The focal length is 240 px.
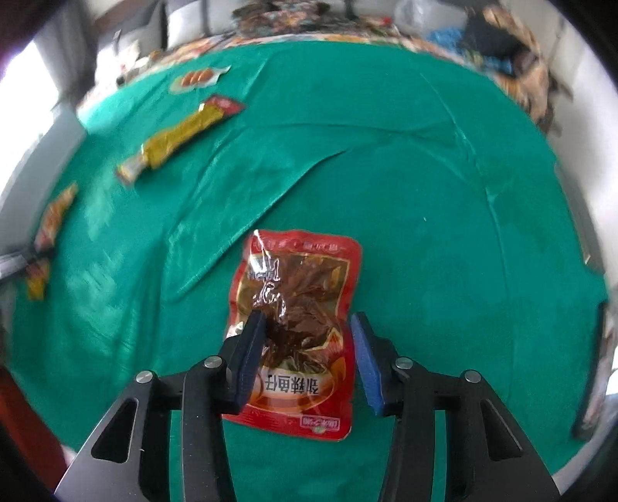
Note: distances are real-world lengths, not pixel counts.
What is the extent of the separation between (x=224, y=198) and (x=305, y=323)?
10.4cm

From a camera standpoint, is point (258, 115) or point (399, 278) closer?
point (399, 278)

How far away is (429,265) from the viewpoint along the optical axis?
0.131 metres

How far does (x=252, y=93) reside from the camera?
226 mm

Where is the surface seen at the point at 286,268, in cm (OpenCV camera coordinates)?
(-1.0, 0.6, 12.4)

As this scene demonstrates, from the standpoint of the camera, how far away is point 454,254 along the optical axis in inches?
5.20

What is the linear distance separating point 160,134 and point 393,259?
0.242 m

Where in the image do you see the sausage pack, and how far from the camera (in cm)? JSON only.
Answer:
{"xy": [197, 78], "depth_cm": 26.2}

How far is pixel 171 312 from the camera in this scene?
127 millimetres

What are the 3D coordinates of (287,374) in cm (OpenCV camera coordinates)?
(-0.9, 5.7, 10.5)

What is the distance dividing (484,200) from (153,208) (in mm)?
268

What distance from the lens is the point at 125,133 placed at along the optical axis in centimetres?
23.3

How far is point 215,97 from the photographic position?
0.221 metres

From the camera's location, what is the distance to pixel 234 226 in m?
0.149

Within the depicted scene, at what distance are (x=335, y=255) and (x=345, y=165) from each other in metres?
0.079

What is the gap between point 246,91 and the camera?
23.1 cm

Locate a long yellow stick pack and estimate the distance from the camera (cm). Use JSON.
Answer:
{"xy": [178, 137], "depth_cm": 18.6}

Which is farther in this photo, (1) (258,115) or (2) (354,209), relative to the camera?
(1) (258,115)

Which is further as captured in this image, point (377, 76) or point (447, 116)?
point (377, 76)
